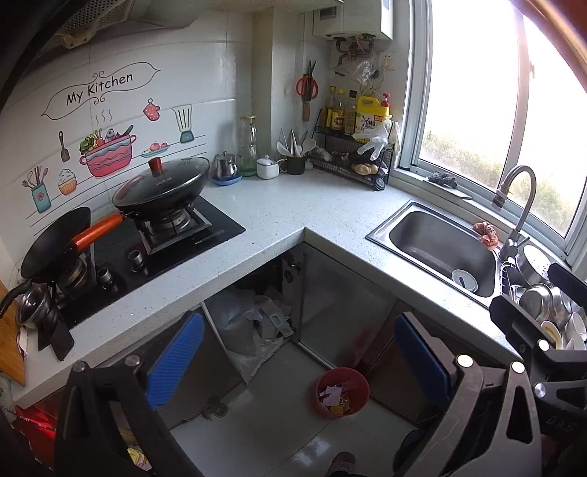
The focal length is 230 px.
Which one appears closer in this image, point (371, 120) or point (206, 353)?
point (206, 353)

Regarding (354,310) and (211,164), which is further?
(211,164)

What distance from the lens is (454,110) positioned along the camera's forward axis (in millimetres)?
668

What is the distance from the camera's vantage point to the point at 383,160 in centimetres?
92.2

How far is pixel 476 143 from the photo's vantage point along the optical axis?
67.2cm

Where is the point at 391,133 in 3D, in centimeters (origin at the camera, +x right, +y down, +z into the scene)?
(38.4, -45.9, 77.4)

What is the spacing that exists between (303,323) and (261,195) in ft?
1.924

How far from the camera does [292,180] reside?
0.926m

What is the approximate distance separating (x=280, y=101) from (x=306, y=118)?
0.517ft

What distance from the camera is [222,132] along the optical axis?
87.4 centimetres

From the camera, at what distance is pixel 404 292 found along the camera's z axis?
48.3 cm

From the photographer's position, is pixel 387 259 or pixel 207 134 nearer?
pixel 387 259

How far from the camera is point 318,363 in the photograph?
3.471 ft

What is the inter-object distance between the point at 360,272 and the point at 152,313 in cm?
50.9

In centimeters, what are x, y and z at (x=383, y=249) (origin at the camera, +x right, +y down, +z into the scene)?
(23.6, 0.9, 57.7)

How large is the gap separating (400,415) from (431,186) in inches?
43.54

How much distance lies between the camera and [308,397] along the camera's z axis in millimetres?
908

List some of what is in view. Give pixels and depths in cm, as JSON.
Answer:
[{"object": "sink", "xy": [440, 247], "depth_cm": 79.6}, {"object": "crumpled plastic bag", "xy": [249, 326], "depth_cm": 88.3}, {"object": "worktop", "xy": [293, 217], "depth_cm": 68.9}, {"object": "red trash bin", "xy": [343, 392], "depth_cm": 85.7}]
